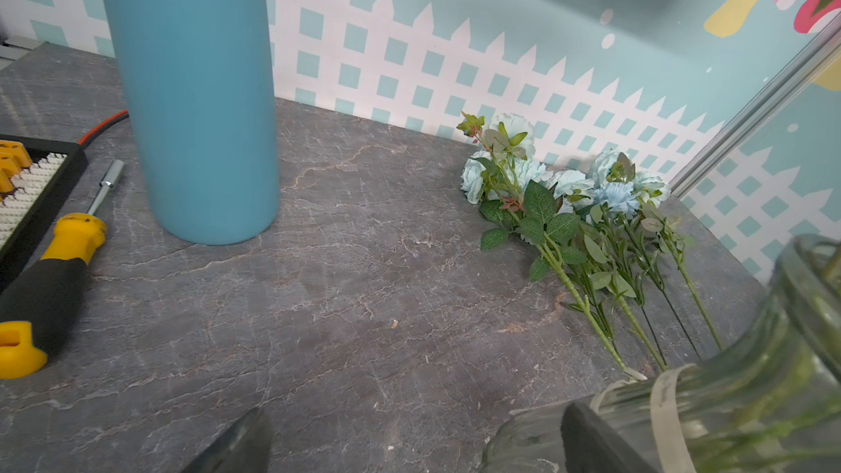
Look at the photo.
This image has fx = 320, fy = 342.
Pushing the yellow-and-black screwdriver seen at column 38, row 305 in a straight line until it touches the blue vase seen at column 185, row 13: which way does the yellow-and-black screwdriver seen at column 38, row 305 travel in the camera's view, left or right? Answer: right
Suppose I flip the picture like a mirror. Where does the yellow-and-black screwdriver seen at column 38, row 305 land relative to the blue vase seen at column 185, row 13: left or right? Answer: right
